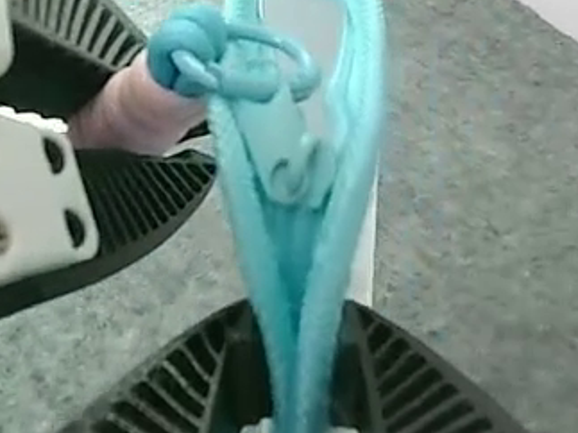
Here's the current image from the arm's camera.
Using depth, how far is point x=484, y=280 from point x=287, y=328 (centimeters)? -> 23.9 cm or so.
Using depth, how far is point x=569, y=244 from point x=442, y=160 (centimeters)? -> 7.3 cm or so.
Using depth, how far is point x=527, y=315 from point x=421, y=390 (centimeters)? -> 25.0 cm or so.
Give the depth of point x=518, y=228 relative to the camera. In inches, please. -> About 14.5 in.
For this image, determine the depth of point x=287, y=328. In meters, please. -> Roughly 0.130 m.
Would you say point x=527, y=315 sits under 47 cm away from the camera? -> Yes
